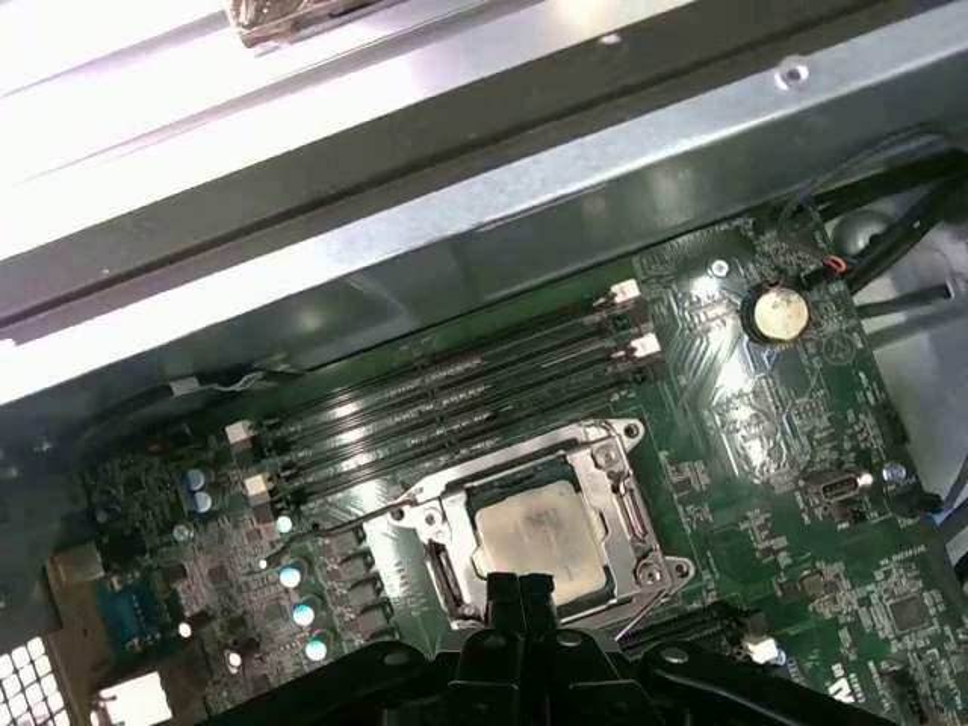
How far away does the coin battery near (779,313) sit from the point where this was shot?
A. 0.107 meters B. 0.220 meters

B

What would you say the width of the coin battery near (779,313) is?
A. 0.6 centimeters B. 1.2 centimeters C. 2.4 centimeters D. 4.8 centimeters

C

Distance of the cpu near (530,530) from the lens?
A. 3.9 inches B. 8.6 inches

B

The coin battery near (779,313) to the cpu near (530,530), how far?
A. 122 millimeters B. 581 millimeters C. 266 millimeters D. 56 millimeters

A

